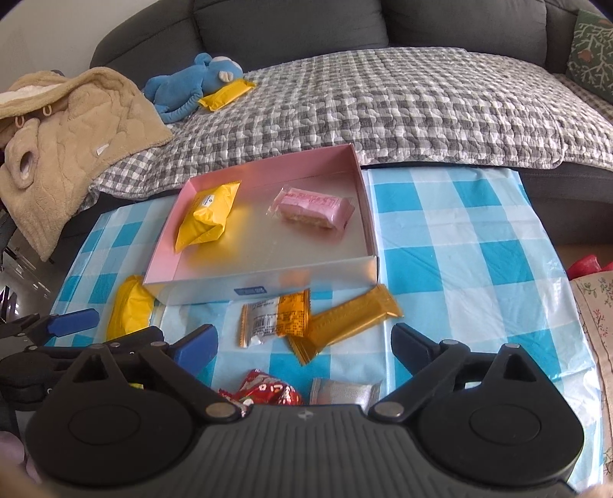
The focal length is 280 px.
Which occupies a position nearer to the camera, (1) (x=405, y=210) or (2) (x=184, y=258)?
(1) (x=405, y=210)

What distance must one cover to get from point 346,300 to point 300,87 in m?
0.47

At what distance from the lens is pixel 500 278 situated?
242 millimetres

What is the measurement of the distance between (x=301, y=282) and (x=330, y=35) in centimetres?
75.7

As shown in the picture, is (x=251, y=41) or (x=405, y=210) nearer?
(x=405, y=210)

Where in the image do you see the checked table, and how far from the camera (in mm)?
(452,237), 286 mm

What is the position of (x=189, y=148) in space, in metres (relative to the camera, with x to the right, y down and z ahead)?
(-0.209, -0.206, 0.465)

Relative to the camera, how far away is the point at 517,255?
251mm

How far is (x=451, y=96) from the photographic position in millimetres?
352

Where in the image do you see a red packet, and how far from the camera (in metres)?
(264, 390), 0.203 metres

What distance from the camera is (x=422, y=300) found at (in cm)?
25.1

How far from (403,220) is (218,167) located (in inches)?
11.93

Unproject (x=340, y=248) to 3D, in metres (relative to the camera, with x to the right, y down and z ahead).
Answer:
(0.040, -0.013, 0.310)

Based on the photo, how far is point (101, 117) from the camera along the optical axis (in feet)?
1.94

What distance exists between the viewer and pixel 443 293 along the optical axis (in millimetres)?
250

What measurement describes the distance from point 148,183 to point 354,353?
1.592 feet

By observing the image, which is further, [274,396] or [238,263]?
[238,263]

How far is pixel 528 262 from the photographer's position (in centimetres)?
24.2

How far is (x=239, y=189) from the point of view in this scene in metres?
0.41
